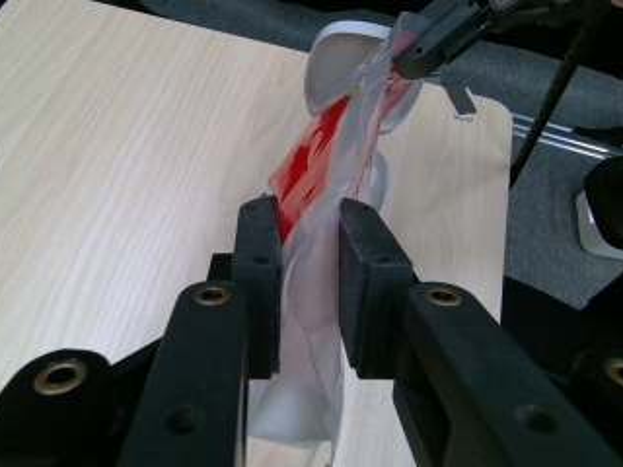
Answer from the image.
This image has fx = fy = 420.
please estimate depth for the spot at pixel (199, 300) About 73 millimetres from the camera.
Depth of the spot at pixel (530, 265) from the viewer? Close to 1113 millimetres.
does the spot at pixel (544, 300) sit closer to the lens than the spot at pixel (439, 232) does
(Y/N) N
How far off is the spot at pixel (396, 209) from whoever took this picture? Around 409 millimetres.
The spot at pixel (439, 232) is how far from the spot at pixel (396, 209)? Close to 44 millimetres.
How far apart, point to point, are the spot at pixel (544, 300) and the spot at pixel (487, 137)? Straight line: 189 millimetres.
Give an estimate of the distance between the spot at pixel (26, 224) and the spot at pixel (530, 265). Approximately 1108 millimetres.
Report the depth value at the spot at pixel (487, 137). Estimated at 460 millimetres.
